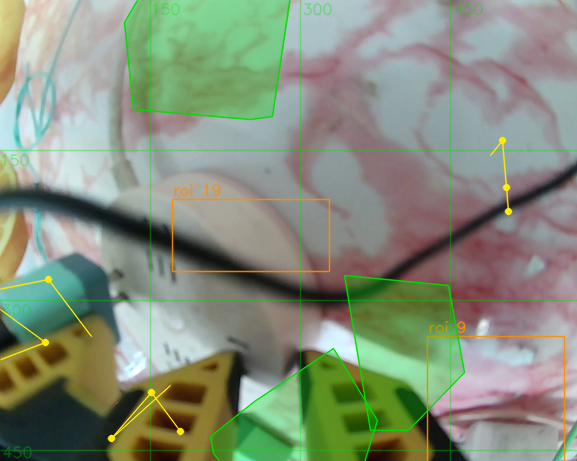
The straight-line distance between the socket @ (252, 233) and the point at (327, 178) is 2.8 cm.
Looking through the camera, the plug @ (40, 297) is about 7.4 cm away.
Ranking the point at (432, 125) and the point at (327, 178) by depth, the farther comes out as the point at (327, 178).
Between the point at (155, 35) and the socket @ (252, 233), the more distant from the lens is the point at (155, 35).
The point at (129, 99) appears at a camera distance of 12.7 cm.
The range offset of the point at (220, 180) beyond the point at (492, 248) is 3.6 cm.
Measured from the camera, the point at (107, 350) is 8.7 cm away.
